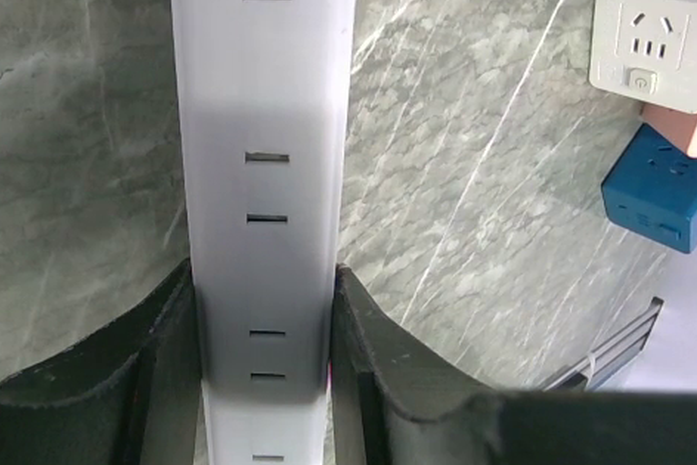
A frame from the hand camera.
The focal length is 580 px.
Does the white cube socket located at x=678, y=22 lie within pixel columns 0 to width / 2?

No

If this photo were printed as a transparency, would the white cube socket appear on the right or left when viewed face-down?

Left

